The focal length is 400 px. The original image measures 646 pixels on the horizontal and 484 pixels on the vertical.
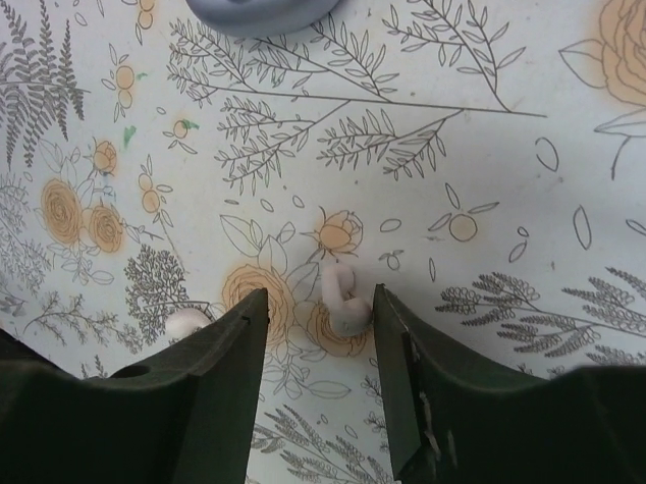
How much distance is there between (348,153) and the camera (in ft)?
0.492

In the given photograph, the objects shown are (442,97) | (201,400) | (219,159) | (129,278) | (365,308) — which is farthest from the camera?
(129,278)

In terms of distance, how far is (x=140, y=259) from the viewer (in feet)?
0.706

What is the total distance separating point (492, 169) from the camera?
0.128m

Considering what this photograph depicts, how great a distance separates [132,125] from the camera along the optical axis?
19.9 centimetres

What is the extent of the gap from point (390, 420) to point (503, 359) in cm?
5.1

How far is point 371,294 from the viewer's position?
157 mm

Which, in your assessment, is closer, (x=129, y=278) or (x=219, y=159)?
(x=219, y=159)

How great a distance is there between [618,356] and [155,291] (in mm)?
204

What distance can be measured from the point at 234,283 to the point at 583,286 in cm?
13.8

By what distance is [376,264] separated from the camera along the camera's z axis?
0.153m

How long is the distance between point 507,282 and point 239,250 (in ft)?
0.366

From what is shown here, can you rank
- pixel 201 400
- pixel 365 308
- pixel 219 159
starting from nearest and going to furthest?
1. pixel 201 400
2. pixel 365 308
3. pixel 219 159

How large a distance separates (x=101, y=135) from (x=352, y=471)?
20.9cm

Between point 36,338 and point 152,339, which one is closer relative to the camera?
point 152,339

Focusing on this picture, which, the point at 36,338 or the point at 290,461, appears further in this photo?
the point at 36,338

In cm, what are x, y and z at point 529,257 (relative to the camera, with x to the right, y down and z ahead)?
(6.7, 0.5, 12.8)

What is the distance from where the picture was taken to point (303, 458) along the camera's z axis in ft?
0.620

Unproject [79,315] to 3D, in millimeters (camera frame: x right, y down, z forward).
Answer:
(-154, 47, 252)

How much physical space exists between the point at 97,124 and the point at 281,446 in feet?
0.626

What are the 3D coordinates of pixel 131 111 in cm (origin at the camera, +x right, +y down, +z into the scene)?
(-9.4, -6.4, 19.7)

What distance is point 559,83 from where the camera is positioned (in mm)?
116

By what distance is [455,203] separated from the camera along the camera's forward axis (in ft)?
0.445
